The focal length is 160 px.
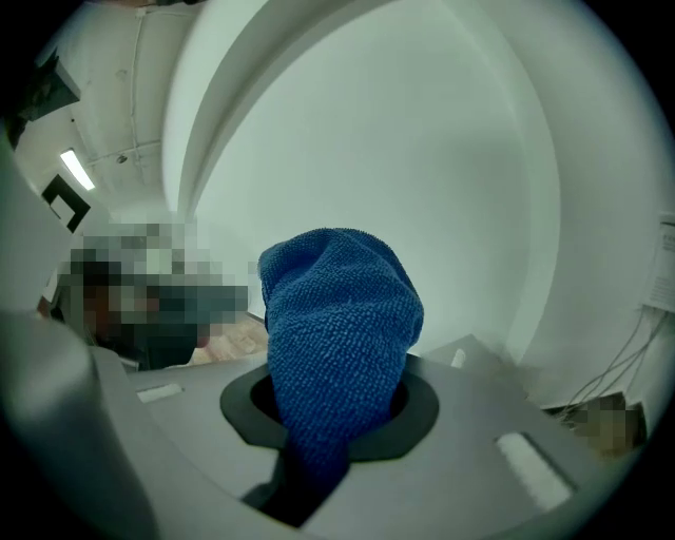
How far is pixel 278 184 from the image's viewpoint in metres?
0.566

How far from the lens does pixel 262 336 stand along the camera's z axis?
4.086 ft

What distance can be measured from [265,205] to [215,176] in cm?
60.3

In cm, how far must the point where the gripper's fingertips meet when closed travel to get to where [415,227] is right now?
37.8

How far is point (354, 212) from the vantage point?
45.5 cm

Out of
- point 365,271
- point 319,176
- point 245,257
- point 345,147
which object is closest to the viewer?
point 365,271

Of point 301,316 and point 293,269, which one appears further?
point 293,269

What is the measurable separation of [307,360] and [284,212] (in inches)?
25.62

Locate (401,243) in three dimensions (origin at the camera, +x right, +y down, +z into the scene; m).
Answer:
(0.177, -0.067, 0.419)

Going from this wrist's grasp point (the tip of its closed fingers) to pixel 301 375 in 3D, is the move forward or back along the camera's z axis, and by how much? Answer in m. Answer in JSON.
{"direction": "back", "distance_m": 0.051}

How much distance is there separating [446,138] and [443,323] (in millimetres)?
510

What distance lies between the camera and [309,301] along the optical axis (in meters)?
0.069

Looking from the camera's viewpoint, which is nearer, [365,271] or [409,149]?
[365,271]

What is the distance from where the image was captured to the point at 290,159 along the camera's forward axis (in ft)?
1.595

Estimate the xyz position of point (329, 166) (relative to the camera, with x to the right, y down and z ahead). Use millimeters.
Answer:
(-22, -302, 428)

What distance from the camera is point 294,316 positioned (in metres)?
0.066

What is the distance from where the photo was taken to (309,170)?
1.540 ft

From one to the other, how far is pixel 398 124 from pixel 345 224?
1.008ft

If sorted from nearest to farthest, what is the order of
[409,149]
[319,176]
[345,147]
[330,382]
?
1. [330,382]
2. [409,149]
3. [345,147]
4. [319,176]

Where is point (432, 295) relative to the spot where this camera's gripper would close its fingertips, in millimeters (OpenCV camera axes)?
(293, 32, 324)

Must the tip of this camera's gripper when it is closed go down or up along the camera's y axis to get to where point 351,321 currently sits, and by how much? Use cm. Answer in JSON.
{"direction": "up", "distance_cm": 3.2}

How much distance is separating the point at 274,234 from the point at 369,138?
0.558 meters

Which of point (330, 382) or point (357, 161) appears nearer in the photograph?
point (330, 382)

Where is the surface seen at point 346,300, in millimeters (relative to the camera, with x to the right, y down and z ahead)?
(4, 15, 70)

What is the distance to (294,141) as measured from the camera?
0.445 meters

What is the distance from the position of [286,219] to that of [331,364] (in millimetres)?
652

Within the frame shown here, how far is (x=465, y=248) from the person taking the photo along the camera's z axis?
32.9 cm
